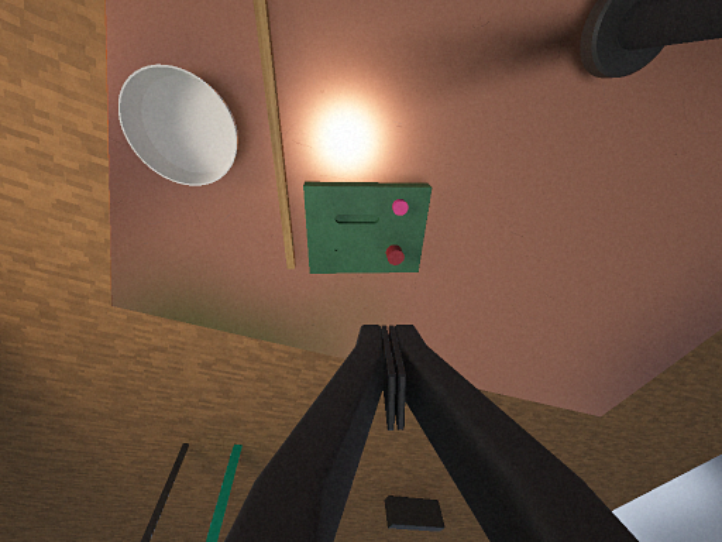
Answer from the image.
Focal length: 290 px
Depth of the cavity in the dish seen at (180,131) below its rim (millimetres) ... 26
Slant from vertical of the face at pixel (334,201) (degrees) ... 90
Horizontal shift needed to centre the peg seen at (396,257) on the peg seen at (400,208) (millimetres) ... 68
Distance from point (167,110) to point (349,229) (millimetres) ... 244
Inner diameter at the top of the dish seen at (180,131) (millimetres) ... 113
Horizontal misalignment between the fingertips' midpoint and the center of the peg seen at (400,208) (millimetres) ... 71
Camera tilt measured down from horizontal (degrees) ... 58
